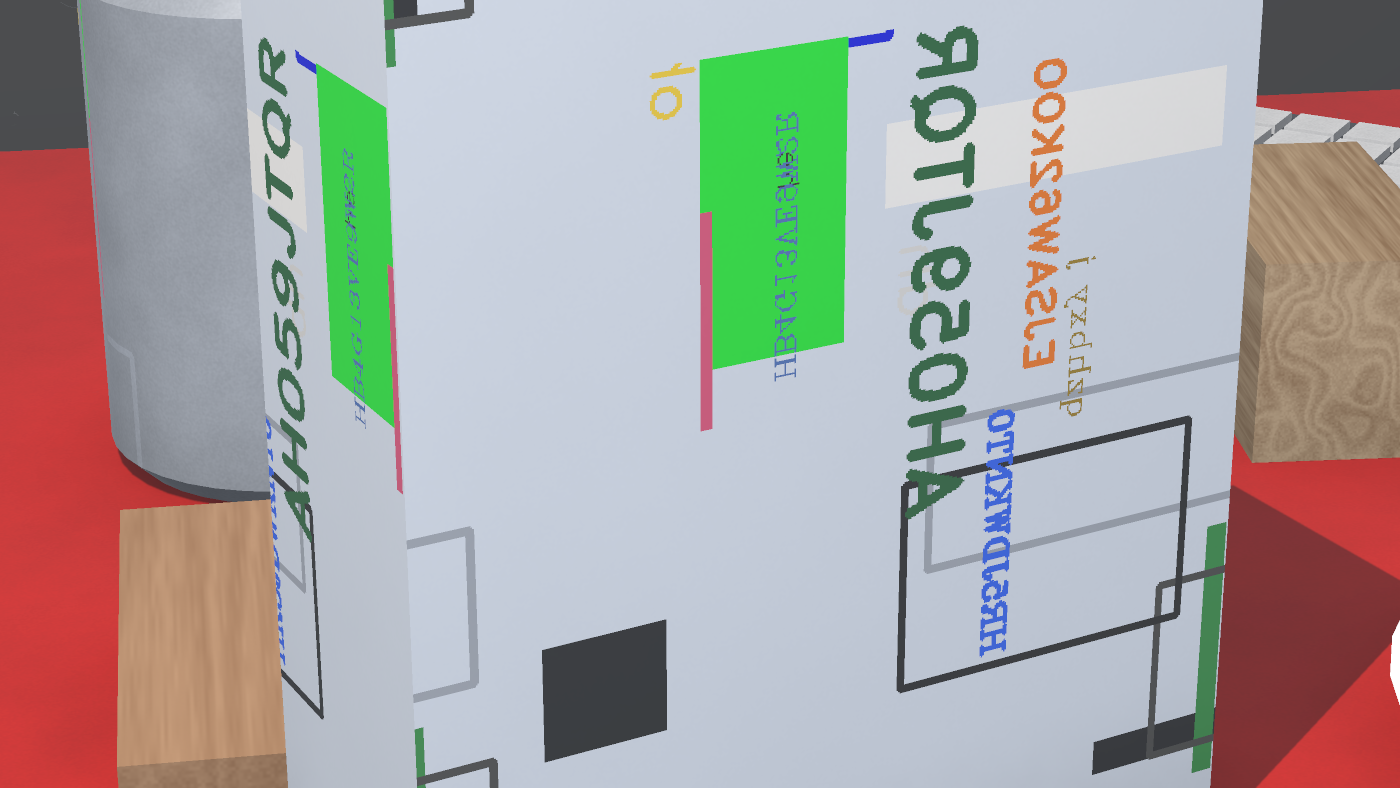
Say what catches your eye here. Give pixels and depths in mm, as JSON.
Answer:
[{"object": "block", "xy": [199, 649], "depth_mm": 611}]

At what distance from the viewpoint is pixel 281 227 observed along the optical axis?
51.6cm

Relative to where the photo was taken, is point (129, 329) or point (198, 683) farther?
point (129, 329)

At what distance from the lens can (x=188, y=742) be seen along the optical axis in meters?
0.576

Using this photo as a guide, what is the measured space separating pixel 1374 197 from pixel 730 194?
343 mm

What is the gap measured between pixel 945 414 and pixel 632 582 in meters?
0.064

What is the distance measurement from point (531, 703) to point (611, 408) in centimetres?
5.2

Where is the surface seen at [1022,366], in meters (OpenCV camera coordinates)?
(0.056, -0.005, 0.542)

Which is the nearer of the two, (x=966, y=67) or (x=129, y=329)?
(x=966, y=67)

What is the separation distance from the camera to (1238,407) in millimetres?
785

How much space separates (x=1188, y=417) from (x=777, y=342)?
92mm

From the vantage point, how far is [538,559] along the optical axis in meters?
0.506

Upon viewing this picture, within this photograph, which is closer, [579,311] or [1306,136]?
[579,311]

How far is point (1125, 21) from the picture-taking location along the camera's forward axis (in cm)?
52.8

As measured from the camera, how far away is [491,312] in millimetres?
486

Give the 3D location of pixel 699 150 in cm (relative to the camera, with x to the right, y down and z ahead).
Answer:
(0.0, -3.9, 49.4)

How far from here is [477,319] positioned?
0.485 m

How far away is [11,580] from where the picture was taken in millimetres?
713
